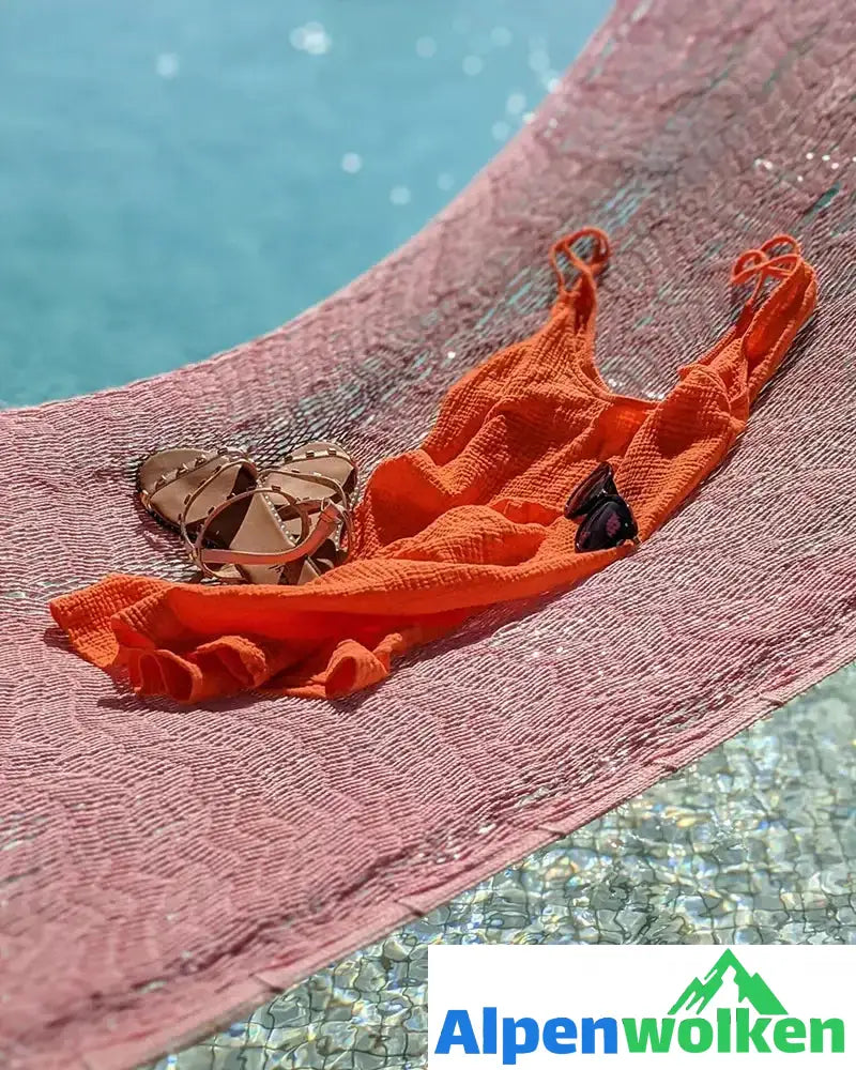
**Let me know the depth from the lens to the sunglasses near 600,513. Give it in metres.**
About 2.197 m

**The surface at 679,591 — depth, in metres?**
About 2.092 m

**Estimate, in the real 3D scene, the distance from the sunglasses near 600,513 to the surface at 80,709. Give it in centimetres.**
About 64.4 cm

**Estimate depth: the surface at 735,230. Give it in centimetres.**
About 262.4 cm

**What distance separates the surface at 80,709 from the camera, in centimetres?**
About 203.7 cm

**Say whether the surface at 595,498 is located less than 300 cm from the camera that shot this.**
Yes

